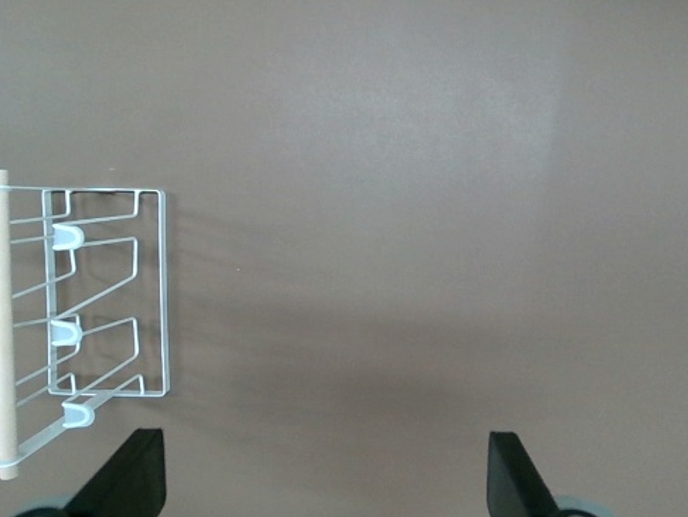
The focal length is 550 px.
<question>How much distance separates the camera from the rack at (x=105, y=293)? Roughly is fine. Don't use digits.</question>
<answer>sixty-two centimetres</answer>
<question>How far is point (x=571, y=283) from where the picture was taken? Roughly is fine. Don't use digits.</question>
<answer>fifty-seven centimetres</answer>
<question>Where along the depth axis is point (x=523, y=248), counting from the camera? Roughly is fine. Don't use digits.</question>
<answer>fifty-seven centimetres</answer>
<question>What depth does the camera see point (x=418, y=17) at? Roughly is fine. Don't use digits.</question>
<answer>fifty-five centimetres</answer>
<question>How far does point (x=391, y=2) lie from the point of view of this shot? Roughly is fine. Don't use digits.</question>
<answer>fifty-five centimetres</answer>
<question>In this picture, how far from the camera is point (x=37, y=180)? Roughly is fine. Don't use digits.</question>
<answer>sixty-one centimetres</answer>
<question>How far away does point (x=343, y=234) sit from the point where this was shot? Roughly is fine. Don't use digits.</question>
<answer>fifty-nine centimetres</answer>
